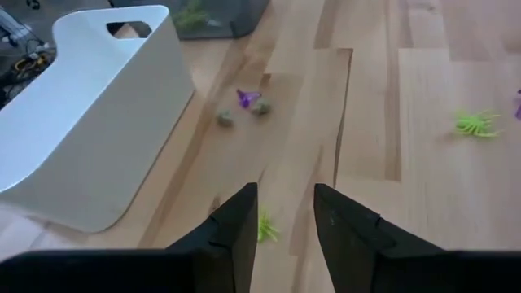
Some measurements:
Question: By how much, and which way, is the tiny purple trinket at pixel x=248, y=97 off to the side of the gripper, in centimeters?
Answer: left 2.5

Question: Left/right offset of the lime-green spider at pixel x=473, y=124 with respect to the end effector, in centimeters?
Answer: right 14.7

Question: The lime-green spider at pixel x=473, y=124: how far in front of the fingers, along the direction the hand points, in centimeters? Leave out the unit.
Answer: 9.3

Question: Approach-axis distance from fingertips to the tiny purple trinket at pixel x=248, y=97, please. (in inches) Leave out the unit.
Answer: 6.5

